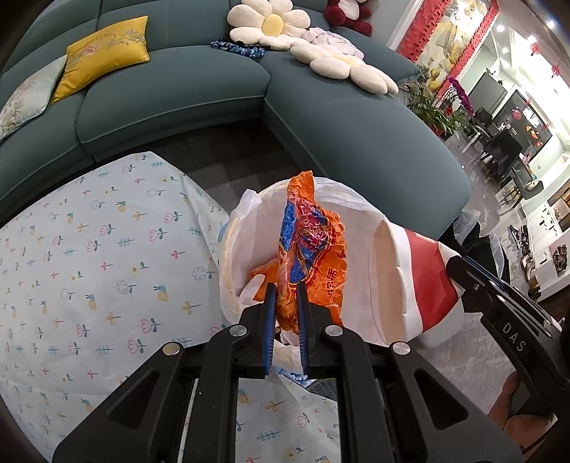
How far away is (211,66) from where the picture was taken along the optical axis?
1.902ft

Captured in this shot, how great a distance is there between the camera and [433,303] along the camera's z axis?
0.137m

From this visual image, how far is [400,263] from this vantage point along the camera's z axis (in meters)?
0.135

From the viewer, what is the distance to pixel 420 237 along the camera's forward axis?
155 millimetres

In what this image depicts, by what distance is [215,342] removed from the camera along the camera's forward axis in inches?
2.79

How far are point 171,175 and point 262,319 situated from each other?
0.280 meters

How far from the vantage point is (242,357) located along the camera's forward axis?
0.070 m

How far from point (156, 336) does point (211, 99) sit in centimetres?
70.7

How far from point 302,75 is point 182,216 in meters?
0.715

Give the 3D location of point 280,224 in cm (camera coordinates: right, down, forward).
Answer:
(-0.8, -1.1, 36.0)

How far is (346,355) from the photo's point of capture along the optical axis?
0.064m

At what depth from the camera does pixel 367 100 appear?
2.128 feet

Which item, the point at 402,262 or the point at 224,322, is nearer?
the point at 402,262

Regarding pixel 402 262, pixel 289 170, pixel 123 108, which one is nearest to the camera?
pixel 402 262

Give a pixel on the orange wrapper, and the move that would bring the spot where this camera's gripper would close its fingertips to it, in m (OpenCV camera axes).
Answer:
(310, 249), offset (0.018, -0.023, 0.024)

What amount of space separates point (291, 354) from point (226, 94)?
0.761 m

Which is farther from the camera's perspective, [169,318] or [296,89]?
[296,89]

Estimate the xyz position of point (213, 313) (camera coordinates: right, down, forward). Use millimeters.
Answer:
(-77, 86, 213)
